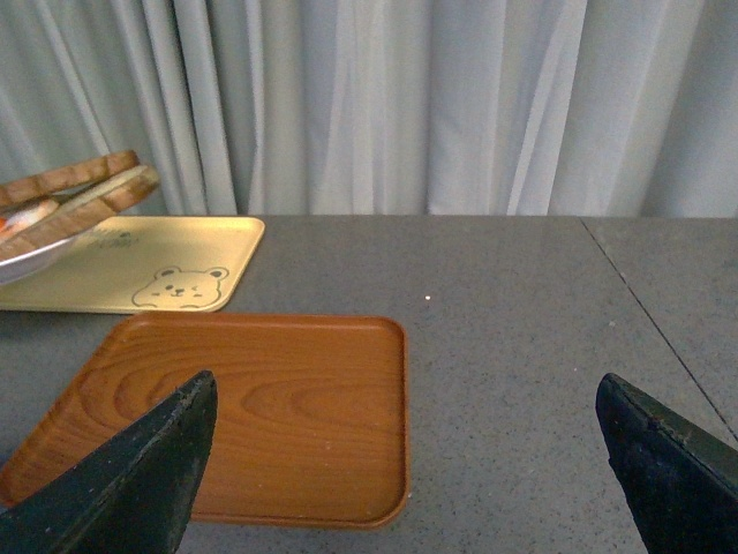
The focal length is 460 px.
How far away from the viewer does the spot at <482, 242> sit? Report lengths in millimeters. 644 mm
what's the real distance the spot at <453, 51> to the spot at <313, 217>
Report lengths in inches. 12.2 in
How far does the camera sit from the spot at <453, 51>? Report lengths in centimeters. 56.0 cm
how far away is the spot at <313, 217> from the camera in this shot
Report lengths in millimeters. 720 mm
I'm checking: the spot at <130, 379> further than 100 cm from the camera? no
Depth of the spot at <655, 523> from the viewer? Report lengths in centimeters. 8.2 cm
